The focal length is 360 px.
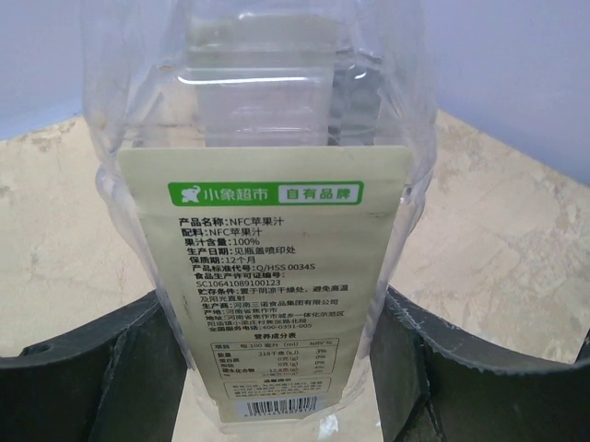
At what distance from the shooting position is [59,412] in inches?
2.41

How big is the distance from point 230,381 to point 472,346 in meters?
0.078

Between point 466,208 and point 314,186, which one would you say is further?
point 466,208

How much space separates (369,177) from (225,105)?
0.033 metres

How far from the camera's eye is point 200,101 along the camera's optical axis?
0.073 metres

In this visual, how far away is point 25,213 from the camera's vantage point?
0.420 meters

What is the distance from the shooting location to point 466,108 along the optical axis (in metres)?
0.663

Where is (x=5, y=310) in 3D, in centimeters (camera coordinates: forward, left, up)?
(34.0, 28.3, -8.3)

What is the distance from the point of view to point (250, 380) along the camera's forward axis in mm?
120

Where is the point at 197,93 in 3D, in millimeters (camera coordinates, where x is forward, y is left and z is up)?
(73, 21, 27)

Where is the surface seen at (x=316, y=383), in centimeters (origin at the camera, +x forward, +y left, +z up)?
(12.3, -0.5, -5.5)

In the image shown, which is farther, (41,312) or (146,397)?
(41,312)

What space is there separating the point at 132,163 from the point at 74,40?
0.607m

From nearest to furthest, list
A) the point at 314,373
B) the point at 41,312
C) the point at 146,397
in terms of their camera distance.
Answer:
the point at 146,397, the point at 314,373, the point at 41,312

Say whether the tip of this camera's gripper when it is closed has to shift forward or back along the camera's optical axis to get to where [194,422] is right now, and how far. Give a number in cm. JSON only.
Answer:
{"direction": "forward", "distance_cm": 14.7}

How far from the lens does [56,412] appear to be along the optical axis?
2.38 inches

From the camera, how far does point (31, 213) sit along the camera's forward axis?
421mm

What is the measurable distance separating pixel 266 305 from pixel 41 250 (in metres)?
0.405

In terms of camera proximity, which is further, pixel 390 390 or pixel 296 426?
pixel 296 426

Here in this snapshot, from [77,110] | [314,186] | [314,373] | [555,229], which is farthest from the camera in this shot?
[77,110]

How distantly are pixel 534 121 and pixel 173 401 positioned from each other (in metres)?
0.682

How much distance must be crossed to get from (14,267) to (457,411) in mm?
450

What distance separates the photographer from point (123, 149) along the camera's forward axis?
0.065m

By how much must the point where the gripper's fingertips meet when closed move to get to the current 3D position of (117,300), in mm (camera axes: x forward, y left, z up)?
(211, 176, -53)

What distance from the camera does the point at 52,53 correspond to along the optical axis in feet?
1.685

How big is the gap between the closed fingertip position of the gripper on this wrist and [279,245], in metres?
0.072

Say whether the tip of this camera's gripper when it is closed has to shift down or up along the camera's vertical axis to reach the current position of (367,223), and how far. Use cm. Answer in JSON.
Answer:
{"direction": "up", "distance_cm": 2.5}
